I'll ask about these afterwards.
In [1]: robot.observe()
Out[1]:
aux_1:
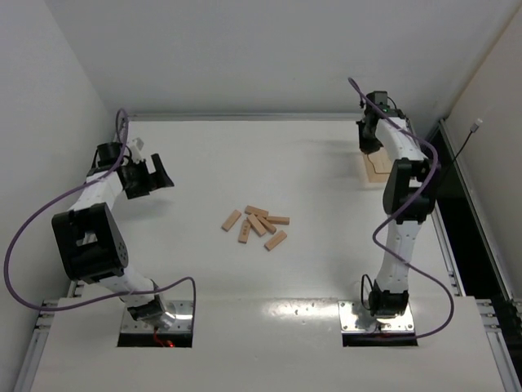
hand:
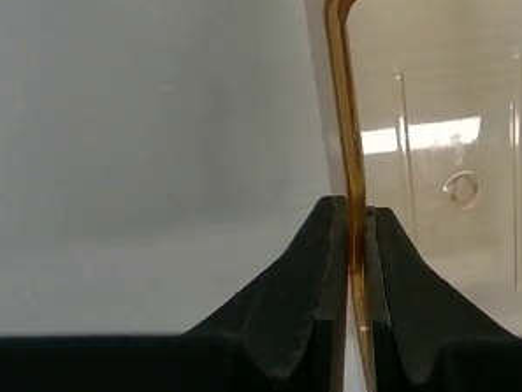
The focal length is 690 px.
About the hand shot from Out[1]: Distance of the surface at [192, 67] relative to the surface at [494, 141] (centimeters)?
Looks like 9.7 cm.
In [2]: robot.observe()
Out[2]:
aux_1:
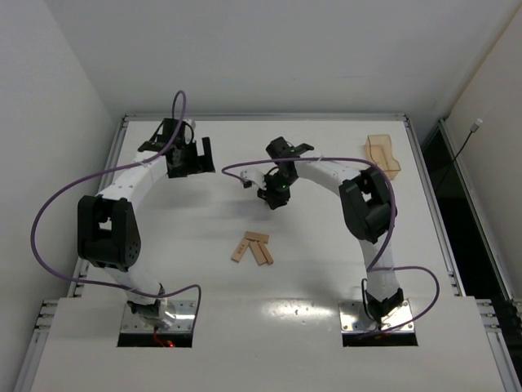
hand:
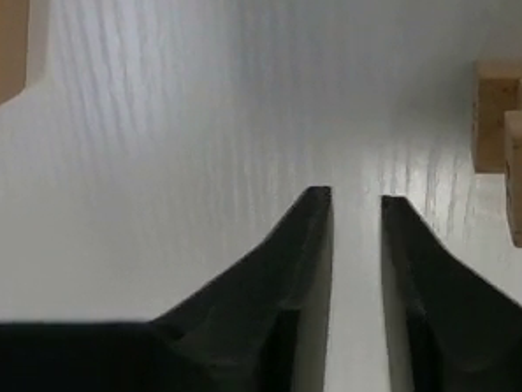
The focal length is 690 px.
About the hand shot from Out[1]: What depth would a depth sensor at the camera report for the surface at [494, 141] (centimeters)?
The depth is 17.7 cm.
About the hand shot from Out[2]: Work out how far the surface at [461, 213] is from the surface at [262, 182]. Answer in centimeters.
I get 5.3 cm.
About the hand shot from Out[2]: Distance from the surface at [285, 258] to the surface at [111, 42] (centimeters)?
They're about 9.5 cm apart.
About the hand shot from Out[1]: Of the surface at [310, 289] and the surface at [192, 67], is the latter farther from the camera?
yes
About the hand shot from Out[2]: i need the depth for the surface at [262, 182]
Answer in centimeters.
18.7 cm.
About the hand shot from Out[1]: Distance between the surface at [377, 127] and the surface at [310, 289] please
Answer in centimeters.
Estimated: 9.0 cm.
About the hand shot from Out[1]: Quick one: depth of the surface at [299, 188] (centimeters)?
It's roughly 24.0 cm from the lens.
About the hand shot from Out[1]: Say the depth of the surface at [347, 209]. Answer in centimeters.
About 13.1 cm.
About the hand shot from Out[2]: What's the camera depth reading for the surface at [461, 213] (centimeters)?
About 17.9 cm from the camera.
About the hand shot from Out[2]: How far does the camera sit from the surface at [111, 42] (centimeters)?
Maybe 17.9 cm.
